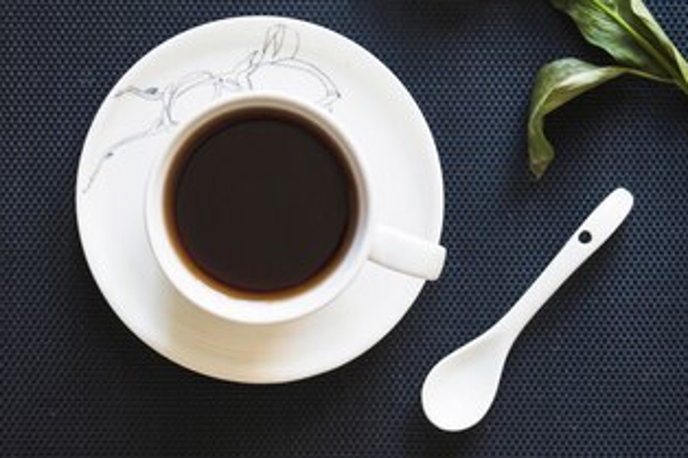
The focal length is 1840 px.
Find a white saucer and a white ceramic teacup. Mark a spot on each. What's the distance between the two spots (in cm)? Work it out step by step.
White saucer: pixel (150, 132), depth ≈ 67.5 cm
White ceramic teacup: pixel (340, 268), depth ≈ 63.9 cm
Difference across the image ≈ 8.8 cm
Depth difference = 67.5 - 63.9 = 3.6 cm
Distance = √(difference across the image² + depth difference²) = √(8.8² + 3.6²) = 9.5 cm
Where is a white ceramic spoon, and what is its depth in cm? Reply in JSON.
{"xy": [491, 349], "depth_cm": 69.3}
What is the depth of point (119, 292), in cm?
67.4
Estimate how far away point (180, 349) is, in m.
0.673
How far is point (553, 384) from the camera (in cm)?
70.0
